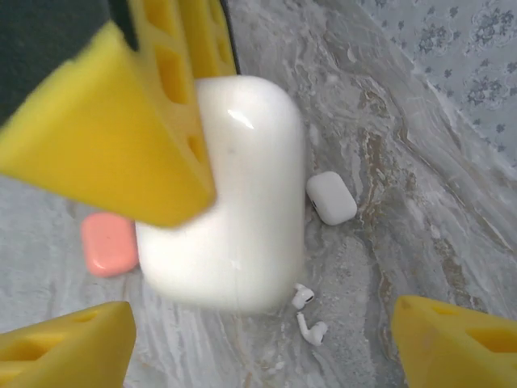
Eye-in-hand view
Suppose a sheet of paper hides the photo's left half. Would most of the pink case located at <108, 244> be hidden?
yes
If you faced the camera, which of your ears, right or left, would be nearer to the pink case located at <108, 244>?
right
